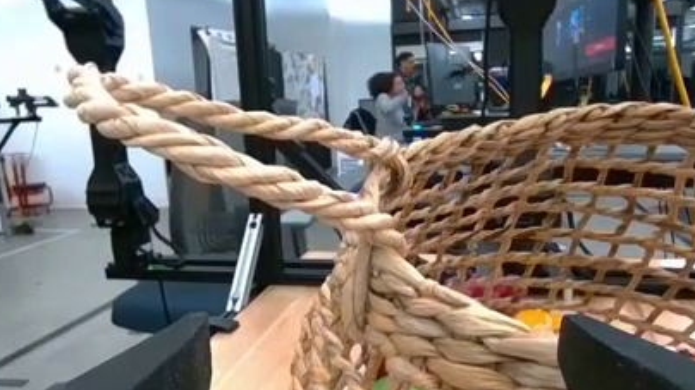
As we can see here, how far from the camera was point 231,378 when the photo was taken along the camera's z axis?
1.773 ft

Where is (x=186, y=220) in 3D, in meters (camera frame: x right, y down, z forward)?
(-0.588, 0.096, 2.032)

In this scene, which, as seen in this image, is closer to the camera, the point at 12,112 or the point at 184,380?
the point at 184,380

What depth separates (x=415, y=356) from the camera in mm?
170

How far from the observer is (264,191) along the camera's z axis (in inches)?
6.26

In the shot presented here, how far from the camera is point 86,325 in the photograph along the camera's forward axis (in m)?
2.799

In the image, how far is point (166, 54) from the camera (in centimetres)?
513.4

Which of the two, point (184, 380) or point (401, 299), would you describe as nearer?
point (184, 380)

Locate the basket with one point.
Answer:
(570, 272)

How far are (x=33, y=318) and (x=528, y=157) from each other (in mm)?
3165

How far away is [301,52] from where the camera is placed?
5221mm

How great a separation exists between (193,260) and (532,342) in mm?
824

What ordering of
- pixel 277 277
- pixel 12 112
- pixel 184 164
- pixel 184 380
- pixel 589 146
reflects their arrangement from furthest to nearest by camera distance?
pixel 12 112
pixel 277 277
pixel 589 146
pixel 184 164
pixel 184 380

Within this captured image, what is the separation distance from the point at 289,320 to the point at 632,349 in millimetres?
627

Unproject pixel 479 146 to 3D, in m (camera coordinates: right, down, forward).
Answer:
(0.079, -0.028, 0.340)

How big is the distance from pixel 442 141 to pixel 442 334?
0.183 metres

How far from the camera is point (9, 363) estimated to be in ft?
7.876

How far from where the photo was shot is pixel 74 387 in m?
0.070
